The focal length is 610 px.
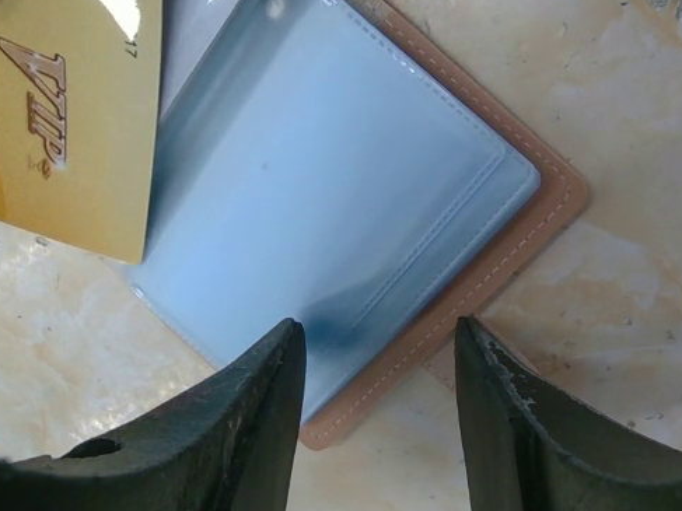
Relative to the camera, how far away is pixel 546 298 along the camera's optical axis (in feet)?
0.462

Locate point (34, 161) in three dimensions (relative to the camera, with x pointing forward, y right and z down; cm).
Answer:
(15.4, -7.5, -2.3)

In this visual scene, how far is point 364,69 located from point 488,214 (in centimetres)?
4.0

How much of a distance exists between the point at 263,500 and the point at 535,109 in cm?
9.4

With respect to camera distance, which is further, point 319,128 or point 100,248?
point 100,248

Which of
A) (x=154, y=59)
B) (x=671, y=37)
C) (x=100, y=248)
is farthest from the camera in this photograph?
(x=100, y=248)

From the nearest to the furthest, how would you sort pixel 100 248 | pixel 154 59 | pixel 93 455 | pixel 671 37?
pixel 93 455 → pixel 671 37 → pixel 154 59 → pixel 100 248

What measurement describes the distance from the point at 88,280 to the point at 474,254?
11.5 cm

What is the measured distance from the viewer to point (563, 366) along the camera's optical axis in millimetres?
145

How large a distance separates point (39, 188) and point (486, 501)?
129 mm

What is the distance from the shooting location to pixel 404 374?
16.0 centimetres

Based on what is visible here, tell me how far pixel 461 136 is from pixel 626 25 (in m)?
0.040

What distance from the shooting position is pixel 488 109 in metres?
0.129

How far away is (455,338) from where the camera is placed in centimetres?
14.2

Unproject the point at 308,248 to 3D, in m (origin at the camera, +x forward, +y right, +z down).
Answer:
(0.144, -0.007, -0.002)

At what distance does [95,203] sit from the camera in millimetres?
156

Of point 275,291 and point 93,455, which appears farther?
point 275,291

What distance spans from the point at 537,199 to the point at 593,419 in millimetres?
61

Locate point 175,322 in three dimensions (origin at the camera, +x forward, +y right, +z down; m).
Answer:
(0.165, -0.043, 0.018)

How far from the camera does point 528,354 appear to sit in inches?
5.80

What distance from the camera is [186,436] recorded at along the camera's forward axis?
0.079 m

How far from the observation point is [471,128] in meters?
0.122

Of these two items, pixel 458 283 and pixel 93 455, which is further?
pixel 458 283
